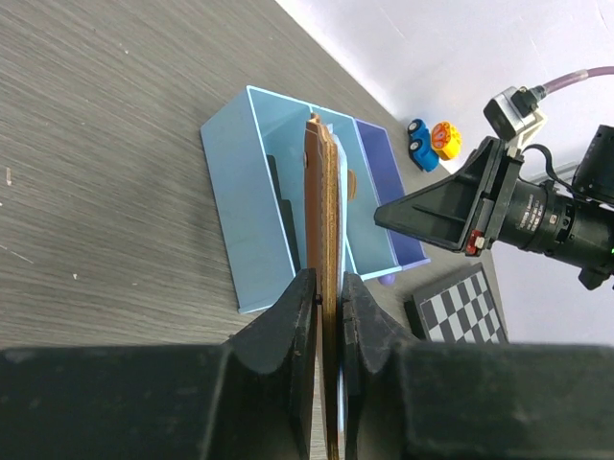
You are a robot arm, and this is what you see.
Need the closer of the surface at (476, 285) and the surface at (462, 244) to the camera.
surface at (462, 244)

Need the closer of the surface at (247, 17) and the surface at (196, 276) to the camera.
surface at (196, 276)

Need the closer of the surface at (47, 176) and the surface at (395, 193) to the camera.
surface at (47, 176)

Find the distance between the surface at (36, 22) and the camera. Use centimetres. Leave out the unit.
28.8

